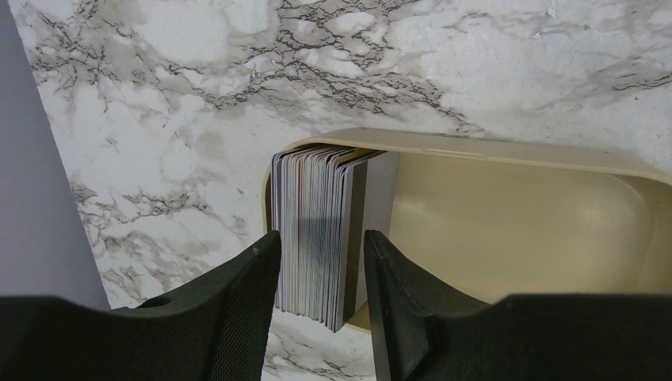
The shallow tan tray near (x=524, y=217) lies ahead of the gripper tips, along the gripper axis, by 2.0 centimetres.
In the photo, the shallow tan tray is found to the right of the gripper.
